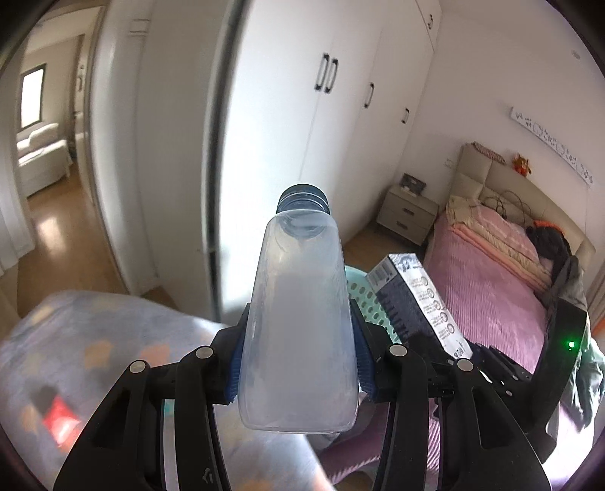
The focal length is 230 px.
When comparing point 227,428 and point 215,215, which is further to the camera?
point 215,215

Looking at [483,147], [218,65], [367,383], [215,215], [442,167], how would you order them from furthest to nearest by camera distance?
1. [442,167]
2. [483,147]
3. [215,215]
4. [218,65]
5. [367,383]

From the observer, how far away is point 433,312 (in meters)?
0.172

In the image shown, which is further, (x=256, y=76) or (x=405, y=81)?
(x=405, y=81)

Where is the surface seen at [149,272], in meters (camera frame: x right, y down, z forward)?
(-0.830, 0.122, 1.069)

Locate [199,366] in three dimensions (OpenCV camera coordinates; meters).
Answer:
(-0.036, 0.040, 0.068)

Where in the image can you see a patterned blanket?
[94,359]

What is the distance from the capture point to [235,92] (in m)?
0.359

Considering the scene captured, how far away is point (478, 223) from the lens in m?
1.217

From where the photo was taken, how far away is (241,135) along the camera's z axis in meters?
0.446

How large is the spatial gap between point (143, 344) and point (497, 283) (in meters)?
1.462

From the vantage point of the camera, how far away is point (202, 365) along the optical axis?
0.068 metres

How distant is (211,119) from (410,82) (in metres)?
1.531

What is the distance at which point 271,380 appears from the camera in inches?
3.03

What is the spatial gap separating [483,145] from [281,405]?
7.765 feet

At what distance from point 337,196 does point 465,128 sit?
156.7cm

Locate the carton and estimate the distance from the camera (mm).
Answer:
(416, 298), 175 mm

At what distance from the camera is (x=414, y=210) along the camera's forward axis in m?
1.836

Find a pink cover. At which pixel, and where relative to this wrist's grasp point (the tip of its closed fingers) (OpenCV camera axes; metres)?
(487, 287), offset (0.927, 0.151, 0.750)

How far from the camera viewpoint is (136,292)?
1.034m

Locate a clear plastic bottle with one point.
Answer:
(298, 321)
